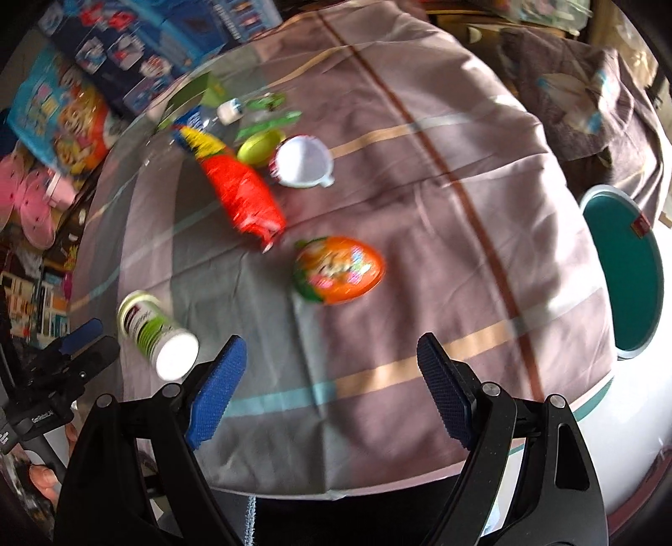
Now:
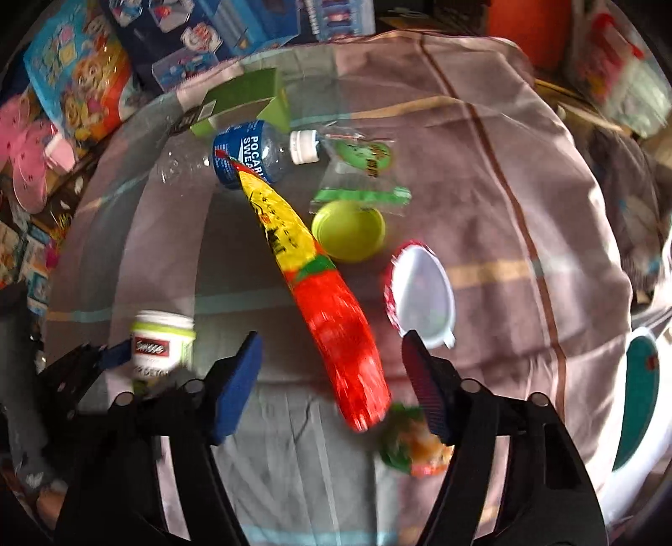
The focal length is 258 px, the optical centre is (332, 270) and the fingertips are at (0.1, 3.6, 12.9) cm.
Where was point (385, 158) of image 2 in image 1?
[280, 99]
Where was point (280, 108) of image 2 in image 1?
[214, 95]
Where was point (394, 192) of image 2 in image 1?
[287, 116]
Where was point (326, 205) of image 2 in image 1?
[247, 139]
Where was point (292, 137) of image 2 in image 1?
[220, 107]
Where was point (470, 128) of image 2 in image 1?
[352, 61]
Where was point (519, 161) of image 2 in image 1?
[394, 67]
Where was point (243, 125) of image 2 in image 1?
[189, 111]
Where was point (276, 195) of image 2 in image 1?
[204, 135]
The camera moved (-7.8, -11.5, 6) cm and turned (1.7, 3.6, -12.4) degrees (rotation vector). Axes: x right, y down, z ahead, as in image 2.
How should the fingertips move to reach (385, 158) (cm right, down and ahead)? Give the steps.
Same point in image 1: (280, 99)
Lens distortion: too large to triangulate
Depth by eye: about 19.9 cm
Right of the camera: about 4.4 cm
Down from the camera: about -9.4 cm
From the fingertips = (right, down, depth) - fingertips = (4.4, -9.4, 19.9) - (0.1, 3.6, 12.9) = (4.3, -13.0, 7.0) cm
If I closed now, would that point be between the fingertips? no
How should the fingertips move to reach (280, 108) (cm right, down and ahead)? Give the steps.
Same point in image 1: (214, 95)
Lens distortion: too large to triangulate
Depth by eye: about 21.6 cm
Right of the camera: about -5.2 cm
Down from the camera: about -16.1 cm
From the fingertips = (right, down, depth) - fingertips = (-5.2, -16.1, 21.6) - (0.1, 3.6, 12.9) = (-5.3, -19.7, 8.7) cm
If I closed now, would that point be between the fingertips? no
